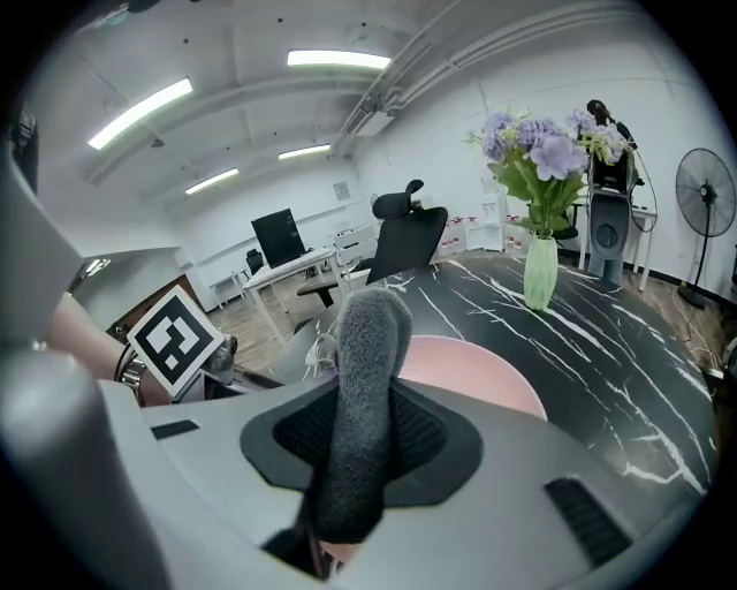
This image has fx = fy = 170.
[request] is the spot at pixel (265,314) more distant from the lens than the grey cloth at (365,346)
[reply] yes
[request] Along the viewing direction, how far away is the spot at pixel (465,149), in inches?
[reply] 82.0 inches.
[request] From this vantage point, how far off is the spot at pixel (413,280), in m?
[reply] About 0.496 metres.
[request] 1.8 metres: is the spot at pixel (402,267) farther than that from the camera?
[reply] no
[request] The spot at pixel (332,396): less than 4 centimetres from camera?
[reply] no
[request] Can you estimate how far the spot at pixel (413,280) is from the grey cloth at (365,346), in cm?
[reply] Close to 42.6 centimetres.
